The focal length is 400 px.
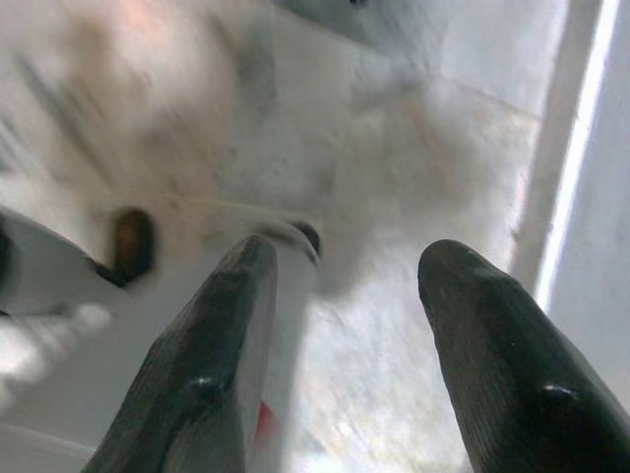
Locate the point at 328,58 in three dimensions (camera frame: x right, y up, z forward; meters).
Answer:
(0.017, 0.259, 0.593)

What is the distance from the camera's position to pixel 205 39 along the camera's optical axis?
60.3cm

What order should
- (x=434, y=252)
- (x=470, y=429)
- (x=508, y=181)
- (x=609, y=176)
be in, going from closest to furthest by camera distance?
(x=470, y=429) → (x=434, y=252) → (x=609, y=176) → (x=508, y=181)

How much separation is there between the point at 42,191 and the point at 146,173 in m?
0.175

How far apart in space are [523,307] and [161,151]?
2.053 feet

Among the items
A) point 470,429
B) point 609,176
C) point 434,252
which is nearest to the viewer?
point 470,429

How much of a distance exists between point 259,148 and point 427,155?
0.828 feet

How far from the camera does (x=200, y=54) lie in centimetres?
60.4

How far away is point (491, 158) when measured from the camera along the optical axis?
58.3cm

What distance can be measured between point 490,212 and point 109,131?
0.592 meters

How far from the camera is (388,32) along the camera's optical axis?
586 millimetres

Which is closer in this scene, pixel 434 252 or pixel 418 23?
pixel 434 252

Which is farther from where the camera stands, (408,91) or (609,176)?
(408,91)

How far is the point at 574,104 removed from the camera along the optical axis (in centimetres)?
52.7

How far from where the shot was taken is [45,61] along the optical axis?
0.619 m

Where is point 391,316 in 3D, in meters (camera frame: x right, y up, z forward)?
(0.113, -0.128, 0.603)

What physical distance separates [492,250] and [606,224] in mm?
156

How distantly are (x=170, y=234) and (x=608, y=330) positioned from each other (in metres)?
0.579

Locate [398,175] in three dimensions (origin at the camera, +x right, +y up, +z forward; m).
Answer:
(0.121, 0.084, 0.594)

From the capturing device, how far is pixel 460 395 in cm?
7.5

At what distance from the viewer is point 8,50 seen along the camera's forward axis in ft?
2.042

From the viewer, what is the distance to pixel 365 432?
2.031ft
